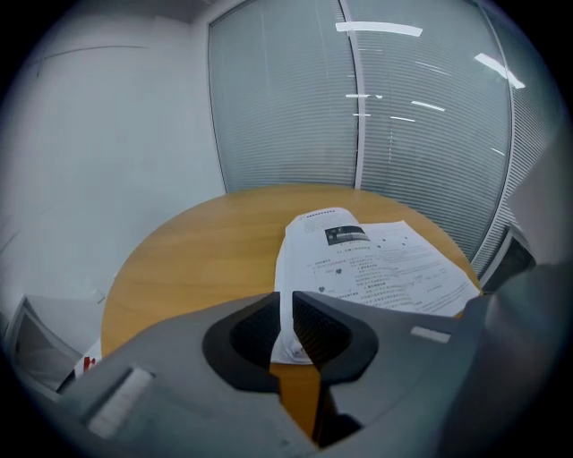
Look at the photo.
Query: Report the depth value at the point at (182, 301).
A: 6.7 in
B: 3.4 in
Result: A
Query: Let me know the depth of the point at (200, 292).
A: 14.8 in
B: 7.4 in
Result: B
Query: depth of the point at (367, 139)
A: 8.2 in
B: 38.9 in
C: 13.7 in
D: 23.1 in
Result: D
Query: How far is the point at (309, 203) from me, looking through this camera?
A: 4.5 in
B: 7.3 in
C: 19.0 in
D: 11.8 in
Result: C
Query: Give me the range from the camera to the point at (372, 233).
A: 19.1 in
B: 10.9 in
C: 6.2 in
Result: B
Query: Estimate, in the real 3D scene, the distance from the point at (200, 292) to the point at (372, 233).
A: 6.8 in
B: 14.2 in
Result: B
